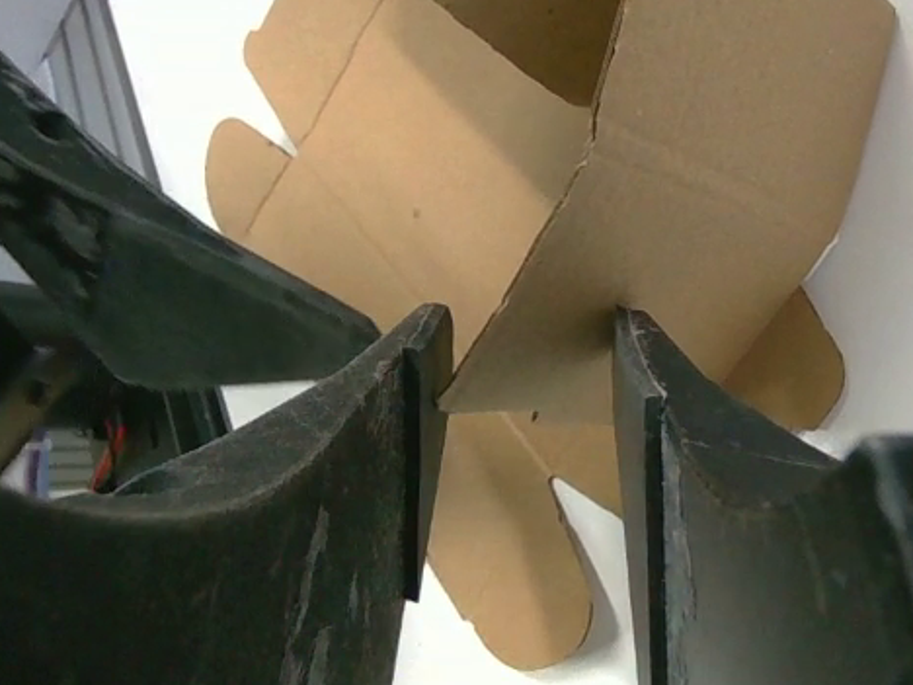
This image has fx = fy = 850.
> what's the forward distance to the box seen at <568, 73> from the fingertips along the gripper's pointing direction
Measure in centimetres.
2.8
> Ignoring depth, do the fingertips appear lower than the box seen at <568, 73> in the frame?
Yes.
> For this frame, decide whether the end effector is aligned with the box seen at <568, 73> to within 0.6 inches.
No.
